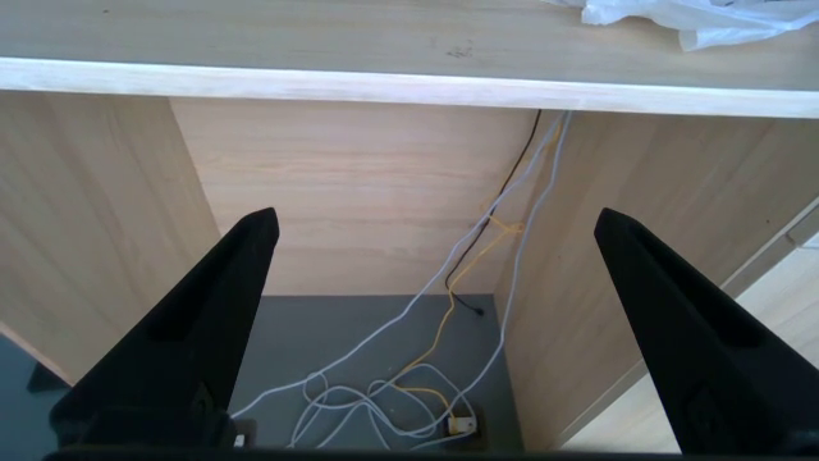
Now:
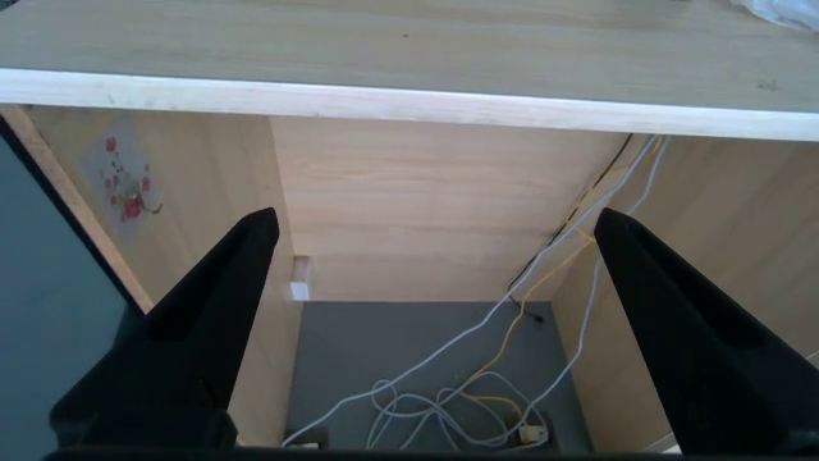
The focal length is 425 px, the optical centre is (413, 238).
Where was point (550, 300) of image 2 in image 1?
[493, 292]
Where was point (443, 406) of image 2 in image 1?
[372, 398]
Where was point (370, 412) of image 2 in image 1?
[299, 404]
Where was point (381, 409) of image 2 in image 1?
[311, 401]
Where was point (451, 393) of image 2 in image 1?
[382, 385]
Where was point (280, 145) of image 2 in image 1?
[189, 138]
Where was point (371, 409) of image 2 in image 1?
[301, 401]
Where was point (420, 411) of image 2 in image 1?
[349, 403]
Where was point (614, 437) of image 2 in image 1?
[537, 428]
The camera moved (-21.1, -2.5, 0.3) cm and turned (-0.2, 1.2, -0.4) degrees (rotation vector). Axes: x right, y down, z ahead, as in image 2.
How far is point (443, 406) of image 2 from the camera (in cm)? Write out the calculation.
In image 1: (372, 398)
Lens distortion: small
With the camera's turn undone = (372, 398) rotated by (0.2, -1.2, 0.4) degrees = (362, 396)
Shift in x = 362 - 443 = -81 px
Pixels from centre = 362 - 413 = -51 px
Depth = (focal length × move right - pixels from centre × move ahead) / shift = (425 × (-21.1) - (-51) × 0.3) / (-81) = (-8967.5 - (-15.3)) / (-81) = -8952.2 / (-81) = 110.5 cm
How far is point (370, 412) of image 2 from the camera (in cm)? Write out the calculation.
In image 1: (299, 404)
Lens distortion: small
With the camera's turn undone = (299, 404) rotated by (0.2, -1.2, 0.4) degrees = (288, 402)
Shift in x = 288 - 370 = -82 px
Pixels from centre = 288 - 413 = -125 px
Depth = (focal length × move right - pixels from centre × move ahead) / shift = (425 × (-21.1) - (-125) × 0.3) / (-82) = (-8967.5 - (-37.5)) / (-82) = -8930 / (-82) = 108.9 cm
